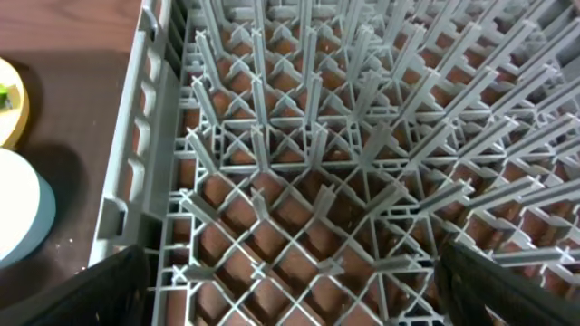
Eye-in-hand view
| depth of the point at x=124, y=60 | 37.3 centimetres |
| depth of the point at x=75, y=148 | 33.1 centimetres |
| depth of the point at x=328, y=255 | 28.8 centimetres |
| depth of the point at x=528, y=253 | 22.9 centimetres |
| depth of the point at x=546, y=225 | 29.6 centimetres |
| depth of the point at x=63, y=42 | 39.2 centimetres |
